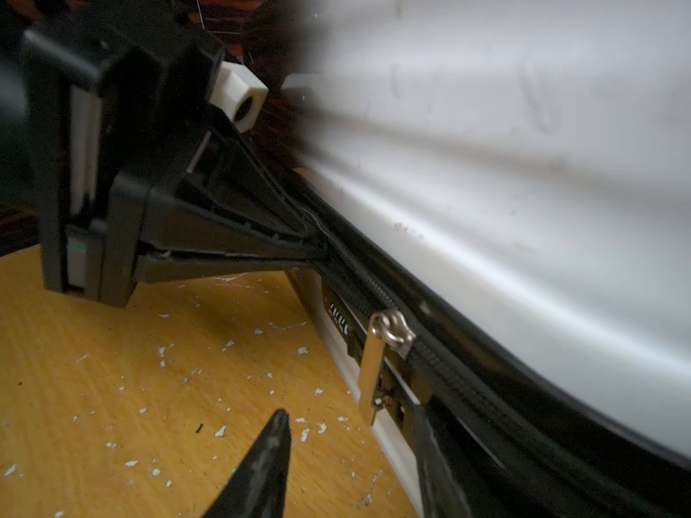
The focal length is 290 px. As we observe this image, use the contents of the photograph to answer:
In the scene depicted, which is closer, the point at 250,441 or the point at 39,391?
the point at 250,441

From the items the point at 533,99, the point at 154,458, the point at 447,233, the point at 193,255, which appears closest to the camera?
the point at 533,99

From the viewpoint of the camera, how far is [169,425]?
20.2cm

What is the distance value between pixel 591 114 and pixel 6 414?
14.19 inches

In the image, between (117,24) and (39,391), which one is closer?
(117,24)

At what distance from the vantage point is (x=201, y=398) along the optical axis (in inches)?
8.53

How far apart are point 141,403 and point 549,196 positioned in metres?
0.274

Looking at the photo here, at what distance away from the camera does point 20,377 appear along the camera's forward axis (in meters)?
0.238

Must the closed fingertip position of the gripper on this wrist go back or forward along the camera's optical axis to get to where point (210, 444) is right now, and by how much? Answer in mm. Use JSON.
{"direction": "forward", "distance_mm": 94}

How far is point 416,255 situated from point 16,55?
4.88 inches

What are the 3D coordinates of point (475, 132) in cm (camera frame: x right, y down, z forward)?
(2.7, -2.4, 6.0)

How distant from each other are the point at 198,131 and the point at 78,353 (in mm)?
264

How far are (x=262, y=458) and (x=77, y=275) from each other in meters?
0.093

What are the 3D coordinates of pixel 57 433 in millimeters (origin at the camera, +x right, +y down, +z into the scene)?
(-203, 114, 200)

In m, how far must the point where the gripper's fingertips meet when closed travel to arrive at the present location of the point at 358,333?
0.038

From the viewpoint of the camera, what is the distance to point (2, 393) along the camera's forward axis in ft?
0.744

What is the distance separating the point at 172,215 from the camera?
94mm

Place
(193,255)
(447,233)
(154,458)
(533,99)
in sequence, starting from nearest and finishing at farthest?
(533,99), (447,233), (193,255), (154,458)

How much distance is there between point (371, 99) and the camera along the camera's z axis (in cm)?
8.7

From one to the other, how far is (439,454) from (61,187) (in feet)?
0.409

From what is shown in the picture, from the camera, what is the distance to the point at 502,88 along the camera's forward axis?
2.15 inches

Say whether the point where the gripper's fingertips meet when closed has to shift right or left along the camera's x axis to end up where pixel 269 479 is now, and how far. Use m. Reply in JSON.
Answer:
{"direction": "left", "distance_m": 0.019}

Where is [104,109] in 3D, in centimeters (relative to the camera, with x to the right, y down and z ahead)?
(-6.6, -3.8, 7.8)

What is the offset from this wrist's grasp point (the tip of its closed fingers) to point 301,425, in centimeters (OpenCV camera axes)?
(-2.9, 5.5, 10.2)

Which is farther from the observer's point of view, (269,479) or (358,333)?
(358,333)

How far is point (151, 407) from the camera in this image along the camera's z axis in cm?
21.2

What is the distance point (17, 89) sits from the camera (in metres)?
0.079
